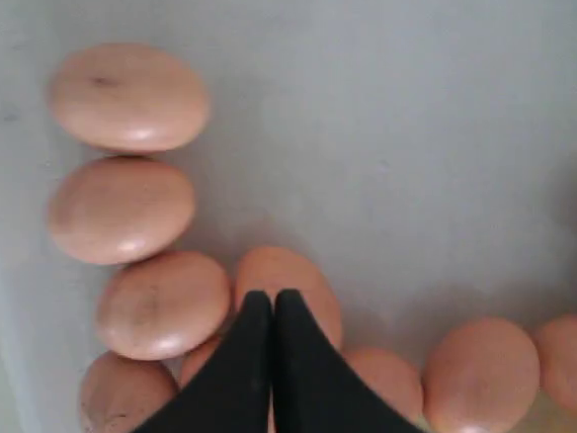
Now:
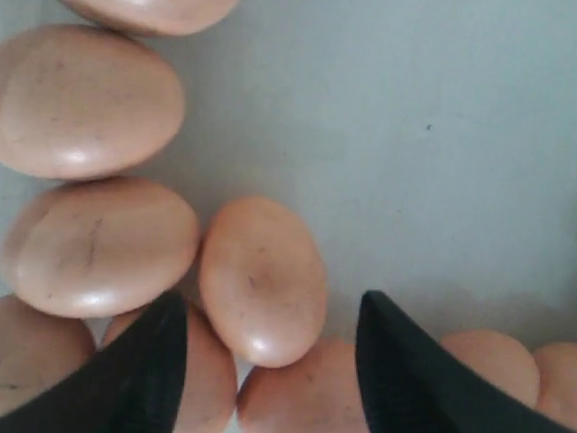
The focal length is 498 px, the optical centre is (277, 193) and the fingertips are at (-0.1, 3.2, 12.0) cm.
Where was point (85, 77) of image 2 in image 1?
[121, 191]
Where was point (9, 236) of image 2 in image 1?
[97, 309]
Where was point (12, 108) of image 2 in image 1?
[79, 223]
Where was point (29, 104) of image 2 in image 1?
[90, 218]
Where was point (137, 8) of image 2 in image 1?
[143, 139]
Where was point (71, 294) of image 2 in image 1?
[149, 342]
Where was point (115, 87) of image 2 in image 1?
[143, 193]
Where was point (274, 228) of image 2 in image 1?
[277, 267]
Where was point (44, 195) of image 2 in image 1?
[113, 276]
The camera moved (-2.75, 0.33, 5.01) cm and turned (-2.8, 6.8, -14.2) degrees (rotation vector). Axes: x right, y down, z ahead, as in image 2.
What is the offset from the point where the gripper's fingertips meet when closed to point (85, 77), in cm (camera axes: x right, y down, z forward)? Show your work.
Match in image 1: (121, 191)
Lens distortion: small
With the camera's turn undone = (121, 191) rotated by (2.8, -6.8, 14.2) degrees = (62, 119)
Shift in y = 119 − 77 = 42 px
Pixels from centre = 119 − 193 = -74 px
Depth = (focal length × move down − pixels from centre × move ahead) / shift = (498 × 0.33 − (-74) × 5.01) / 42 = (164.34 − (-370.74)) / 42 = 535.08 / 42 = 12.7 cm
Right of the camera = (x − centre x) × depth / focal length = (85 − 277) × 12.7 / 498 = -4.9 cm
Down from the camera = (y − centre y) × depth / focal length = (77 − 193) × 12.7 / 498 = -3.0 cm
Offset = (right, down, depth) − fingertips = (-4.9, -3.0, 12.7) − (-0.1, 3.2, 12.0) = (-4.8, -6.2, 0.7) cm
Would the fingertips close on that exact spot? no
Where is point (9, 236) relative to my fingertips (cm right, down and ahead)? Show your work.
Match in image 1: (97, 309)
Lens distortion: small
With the camera's turn undone = (97, 309) rotated by (2.8, -6.8, 14.2) degrees = (8, 232)
Shift in y = 232 − 236 = -4 px, too small to triangulate
Depth by eye ≈ 14.2 cm
Right of the camera = (x − centre x) × depth / focal length = (9 − 277) × 14.2 / 498 = -7.6 cm
Down from the camera = (y − centre y) × depth / focal length = (236 − 193) × 14.2 / 498 = 1.2 cm
Offset = (right, down, depth) − fingertips = (-7.6, 1.2, 14.2) − (-0.1, 3.2, 12.0) = (-7.5, -2.0, 2.2) cm
Would the fingertips close on that exact spot? no
